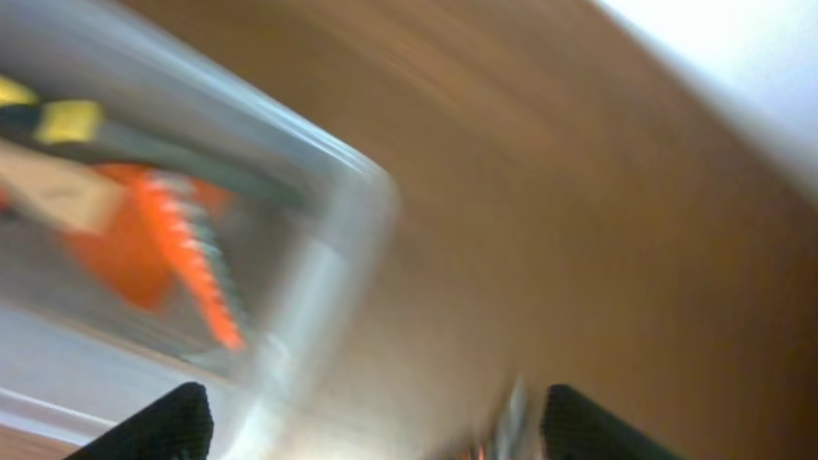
[INFO] the wooden handle at <63, 191> left or right of hand: left
[INFO] camera range to the wooden handle at <63, 191>: 26.3 centimetres
